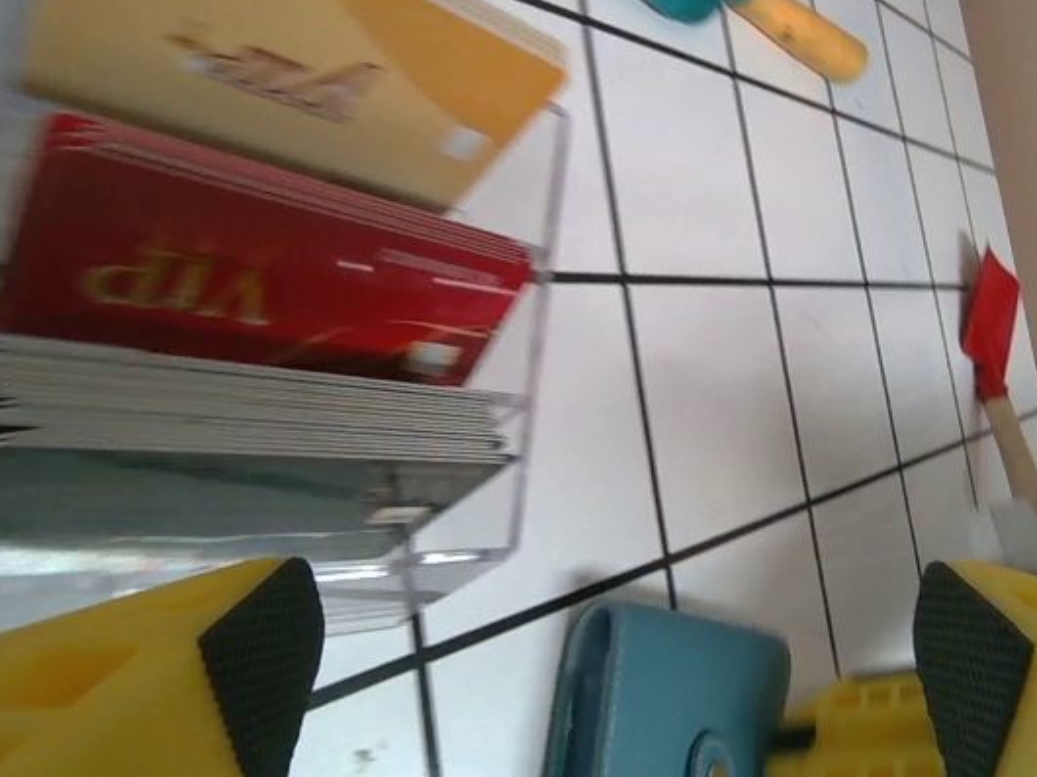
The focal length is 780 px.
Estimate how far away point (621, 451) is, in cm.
26.3
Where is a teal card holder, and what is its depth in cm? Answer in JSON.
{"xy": [670, 701], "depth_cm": 23.5}
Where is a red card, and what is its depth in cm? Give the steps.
Position in the image: (259, 280)
Edge pixels: (22, 217), (481, 348)
Span in the image = √((481 - 22)² + (348 - 217)²) = 477 px
Physical span ≈ 8.6 cm
Depth = focal length · physical span / span in the image = 780 · 8.6 / 477 = 14.1 cm
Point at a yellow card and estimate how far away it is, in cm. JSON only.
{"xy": [278, 36], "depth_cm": 13.3}
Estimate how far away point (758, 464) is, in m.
0.319
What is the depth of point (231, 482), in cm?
13.0
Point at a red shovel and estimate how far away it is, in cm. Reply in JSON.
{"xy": [992, 319], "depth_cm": 54.2}
